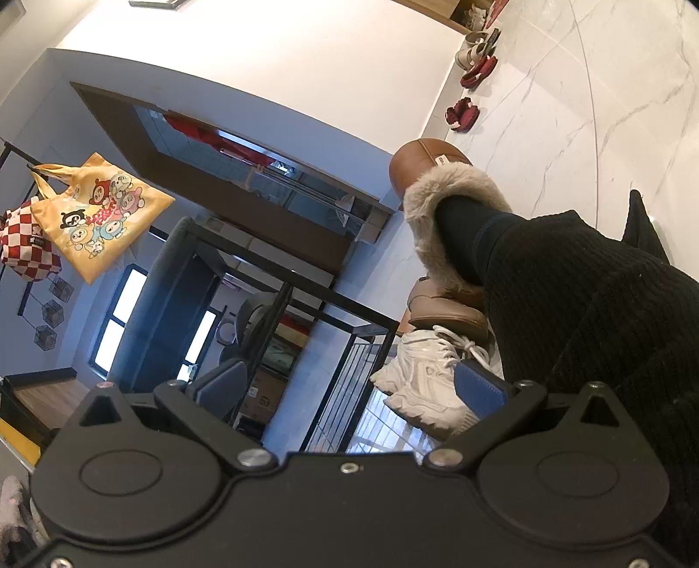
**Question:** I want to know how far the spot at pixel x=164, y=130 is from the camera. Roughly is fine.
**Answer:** Roughly 239cm from the viewpoint.

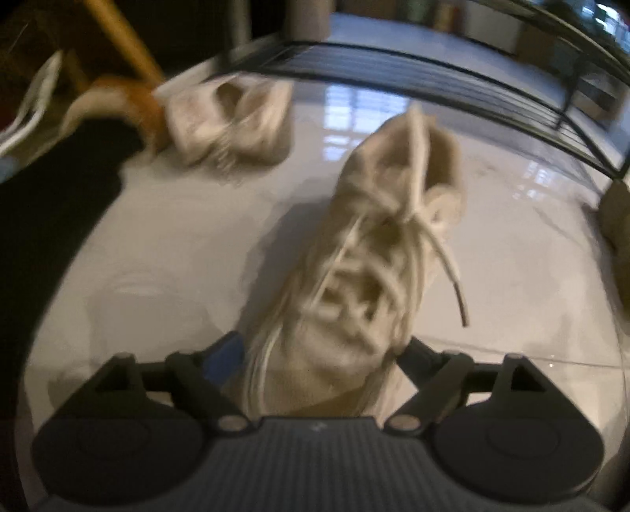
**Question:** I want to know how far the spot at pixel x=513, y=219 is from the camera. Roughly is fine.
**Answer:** Roughly 27cm from the viewpoint.

